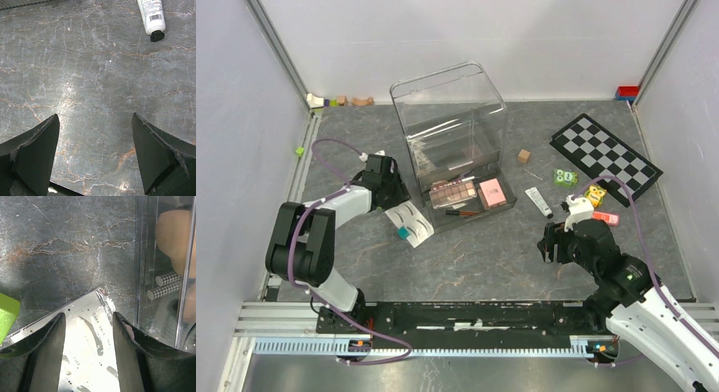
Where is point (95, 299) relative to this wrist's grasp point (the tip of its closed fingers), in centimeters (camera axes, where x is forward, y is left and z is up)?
(0.8, -0.6, 1.4)

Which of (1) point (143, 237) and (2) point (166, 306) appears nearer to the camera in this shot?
(1) point (143, 237)

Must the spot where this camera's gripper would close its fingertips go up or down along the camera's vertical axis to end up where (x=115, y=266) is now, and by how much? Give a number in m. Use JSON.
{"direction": "up", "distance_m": 0.043}

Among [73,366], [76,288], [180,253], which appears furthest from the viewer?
[73,366]

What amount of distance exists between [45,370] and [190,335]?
3.83 inches

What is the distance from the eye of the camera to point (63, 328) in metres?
0.13

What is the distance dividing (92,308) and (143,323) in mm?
61

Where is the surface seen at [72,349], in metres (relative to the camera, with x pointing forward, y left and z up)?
(0.165, 0.024, -0.052)

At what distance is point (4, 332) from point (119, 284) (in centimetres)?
9.9

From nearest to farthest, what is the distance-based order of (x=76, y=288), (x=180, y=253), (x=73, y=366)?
(x=180, y=253) < (x=76, y=288) < (x=73, y=366)

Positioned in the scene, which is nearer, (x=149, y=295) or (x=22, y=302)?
(x=22, y=302)

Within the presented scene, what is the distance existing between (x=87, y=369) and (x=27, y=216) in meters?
0.15

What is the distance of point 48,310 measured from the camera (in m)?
0.15

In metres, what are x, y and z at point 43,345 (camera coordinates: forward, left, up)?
(0.080, 0.025, -0.024)

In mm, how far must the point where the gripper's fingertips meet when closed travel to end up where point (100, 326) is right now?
26

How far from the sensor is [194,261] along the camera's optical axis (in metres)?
0.11

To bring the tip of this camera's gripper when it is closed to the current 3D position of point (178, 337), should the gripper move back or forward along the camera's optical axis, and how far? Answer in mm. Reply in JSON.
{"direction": "back", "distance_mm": 21}

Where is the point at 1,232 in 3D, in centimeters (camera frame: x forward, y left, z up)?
(11.7, 6.6, 4.2)

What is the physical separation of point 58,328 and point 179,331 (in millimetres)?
84

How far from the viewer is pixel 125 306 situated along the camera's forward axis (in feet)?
0.56

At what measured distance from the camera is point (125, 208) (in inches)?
5.55

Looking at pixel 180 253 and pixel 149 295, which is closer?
pixel 180 253

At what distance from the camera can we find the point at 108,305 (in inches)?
6.44

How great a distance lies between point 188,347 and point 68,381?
4.64 inches

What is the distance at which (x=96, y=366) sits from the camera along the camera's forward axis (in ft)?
0.59

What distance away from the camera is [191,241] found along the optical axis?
4.02 inches

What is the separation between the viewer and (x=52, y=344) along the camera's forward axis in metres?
0.10
